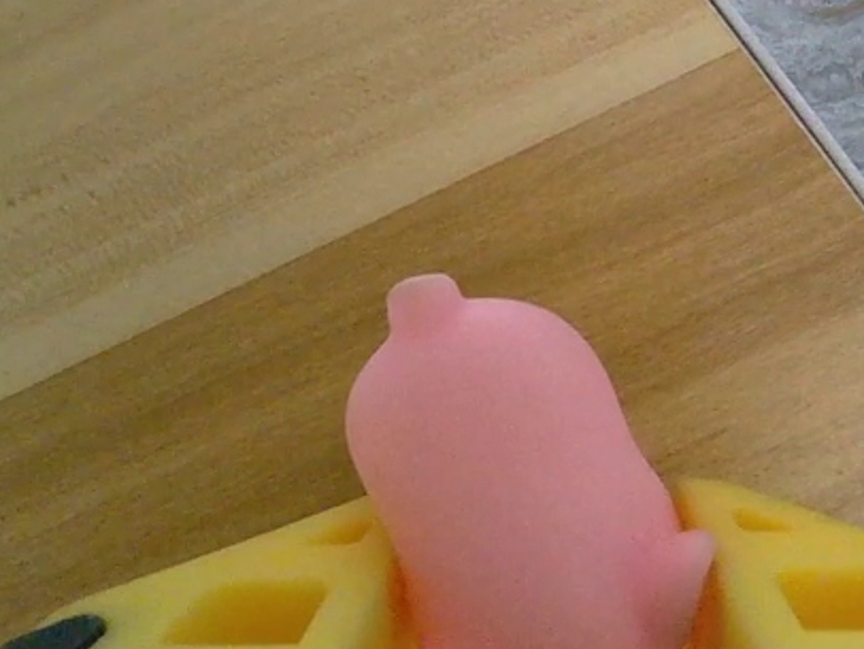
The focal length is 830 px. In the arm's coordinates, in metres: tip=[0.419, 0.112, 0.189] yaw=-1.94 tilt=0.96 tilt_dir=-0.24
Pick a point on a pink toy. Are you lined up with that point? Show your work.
Pink toy: at (552, 571)
Spot straight below the gripper: (552, 526)
Offset right in the picture ≈ 0.004 m
Offset up in the picture ≈ -0.007 m
Picture right, in the arm's axes = (cos(yaw), sin(yaw)) = (cos(-1.94), sin(-1.94)) = (-0.361, -0.933)
Picture up, in the arm's axes = (-sin(yaw), cos(yaw)) = (0.933, -0.361)
Move = offset right × picture right + offset up × picture up = 0.004 × (-0.361, -0.933) + (-0.007) × (0.933, -0.361) = (-0.008, -0.001) m
Target = tip + move = (0.419, 0.112) + (-0.008, -0.001) = (0.411, 0.111) m
Length of the move = √((-0.008)² + (-0.001)²) = 0.008 m
Lined up (within 0.02 m)? 0.008 < 0.02, so yes
